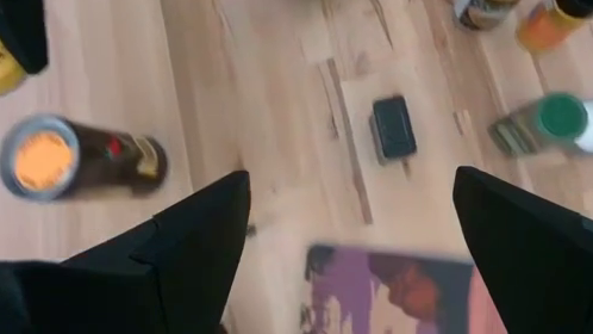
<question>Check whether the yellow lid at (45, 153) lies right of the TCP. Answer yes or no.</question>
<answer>no</answer>
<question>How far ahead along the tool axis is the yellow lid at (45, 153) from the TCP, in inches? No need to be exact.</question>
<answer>4 inches</answer>
